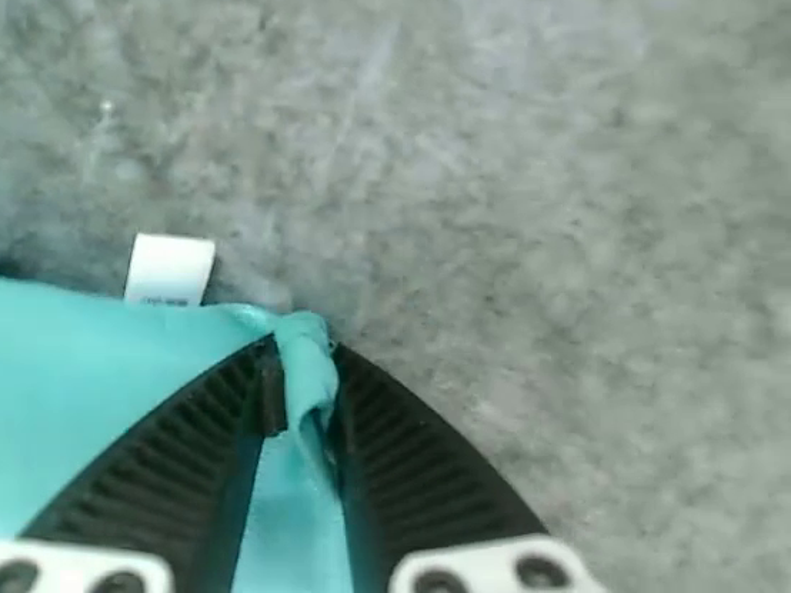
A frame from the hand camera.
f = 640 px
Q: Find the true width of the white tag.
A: 1.5 cm
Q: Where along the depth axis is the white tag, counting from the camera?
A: 11.7 cm
